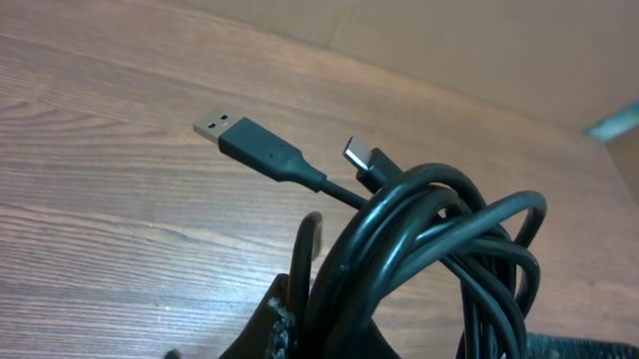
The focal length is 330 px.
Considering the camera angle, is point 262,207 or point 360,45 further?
point 360,45

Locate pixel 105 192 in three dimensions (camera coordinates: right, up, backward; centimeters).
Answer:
(-23.0, -1.4, -34.4)

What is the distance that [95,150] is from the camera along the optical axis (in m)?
0.362

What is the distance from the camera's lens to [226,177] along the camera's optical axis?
15.80 inches

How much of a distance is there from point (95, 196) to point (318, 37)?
42.9cm

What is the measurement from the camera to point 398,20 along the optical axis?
54.8 centimetres

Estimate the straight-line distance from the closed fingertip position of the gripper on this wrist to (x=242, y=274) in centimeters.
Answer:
27.9

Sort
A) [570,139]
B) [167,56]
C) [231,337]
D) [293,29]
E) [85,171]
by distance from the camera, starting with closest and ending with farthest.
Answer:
[231,337] < [85,171] < [167,56] < [293,29] < [570,139]

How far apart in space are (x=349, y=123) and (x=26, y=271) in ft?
1.398

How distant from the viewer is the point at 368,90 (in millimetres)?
577

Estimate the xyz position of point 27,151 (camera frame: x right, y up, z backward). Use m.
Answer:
(-0.308, 0.030, -0.337)

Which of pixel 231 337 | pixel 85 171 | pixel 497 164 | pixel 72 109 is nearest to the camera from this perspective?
pixel 231 337

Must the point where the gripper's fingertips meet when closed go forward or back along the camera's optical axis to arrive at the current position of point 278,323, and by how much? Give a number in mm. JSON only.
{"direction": "back", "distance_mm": 29}

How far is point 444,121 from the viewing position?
2.003ft

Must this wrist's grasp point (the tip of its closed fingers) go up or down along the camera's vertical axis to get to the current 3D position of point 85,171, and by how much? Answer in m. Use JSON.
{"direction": "up", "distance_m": 0.043}

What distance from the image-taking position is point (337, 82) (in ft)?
1.835

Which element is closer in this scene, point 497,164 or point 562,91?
point 497,164

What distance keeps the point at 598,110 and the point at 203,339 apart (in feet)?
2.963

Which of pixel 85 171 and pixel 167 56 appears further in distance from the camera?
pixel 167 56

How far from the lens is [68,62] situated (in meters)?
0.401

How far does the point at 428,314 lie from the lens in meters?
0.407

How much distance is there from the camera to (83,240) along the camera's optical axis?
31.6 cm

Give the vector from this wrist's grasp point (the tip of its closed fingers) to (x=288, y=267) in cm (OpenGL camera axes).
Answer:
(-3.6, -6.7, -27.8)

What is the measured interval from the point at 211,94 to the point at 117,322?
30.0cm

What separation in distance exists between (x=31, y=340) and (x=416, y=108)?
599 mm

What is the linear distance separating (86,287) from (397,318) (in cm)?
33.1

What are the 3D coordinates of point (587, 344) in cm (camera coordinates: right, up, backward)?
(17.4, -10.8, -21.0)
